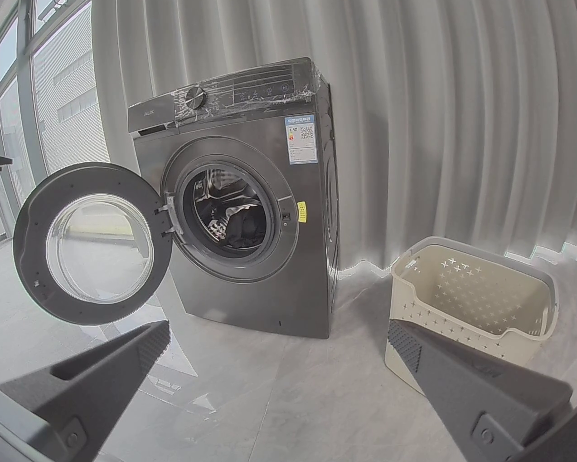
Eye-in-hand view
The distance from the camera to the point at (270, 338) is 82 centimetres.
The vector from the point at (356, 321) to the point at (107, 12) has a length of 194 centimetres.
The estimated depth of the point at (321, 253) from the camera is 62 centimetres.
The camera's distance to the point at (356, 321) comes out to 84 centimetres.
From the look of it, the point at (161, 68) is 85 centimetres from the camera.
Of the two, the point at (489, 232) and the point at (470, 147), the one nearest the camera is the point at (470, 147).
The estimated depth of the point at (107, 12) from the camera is 72 centimetres.
